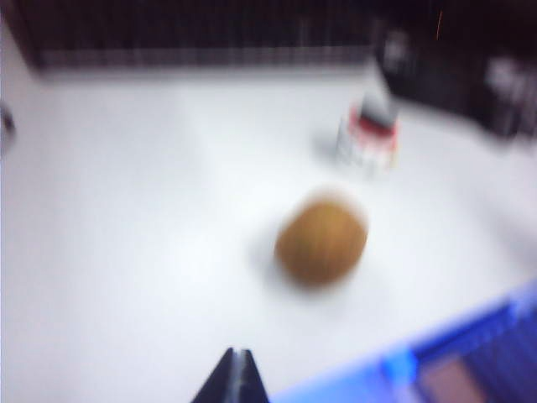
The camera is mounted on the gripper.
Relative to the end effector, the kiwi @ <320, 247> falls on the right.
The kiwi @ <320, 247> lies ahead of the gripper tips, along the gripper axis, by 0.119 m.
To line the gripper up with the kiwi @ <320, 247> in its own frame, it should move 0.034 m to the right and 0.052 m down.
